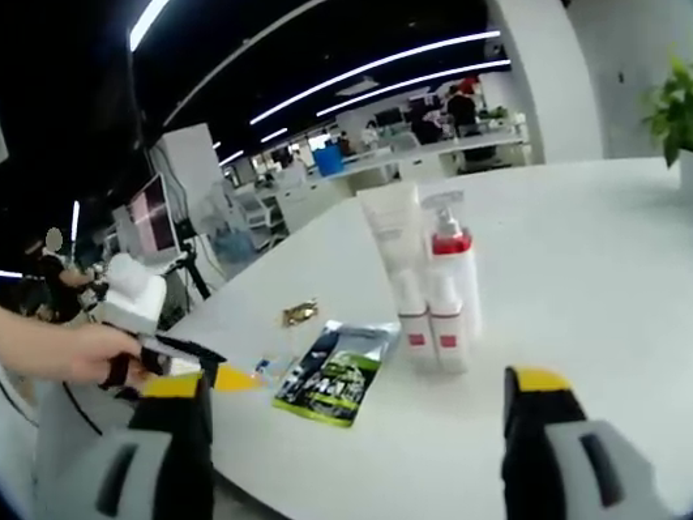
- distance camera pixel <330, 302>
Reply in plain English.
- The depth of pixel <330, 302> is 47.5 cm.
- what depth is pixel <501, 174> at
Reply in plain English.
- As far as I can tell, pixel <501, 174> is 89.5 cm from the camera.
- I need the actual distance from pixel <330, 302> to pixel <291, 350>, not the on-screen one. Reply in plain English.
- Going straight from pixel <330, 302> to pixel <291, 350> covers 12.3 cm.
- How far does the camera sit from pixel <170, 400>? Reply in plain English.
- The distance from the camera to pixel <170, 400> is 7.6 cm.
- From the camera's point of view, which is nearer: pixel <337, 132> or pixel <463, 170>? Reply in plain English.
- In this photo, of pixel <337, 132> and pixel <463, 170>, the one closer to the camera is pixel <463, 170>.
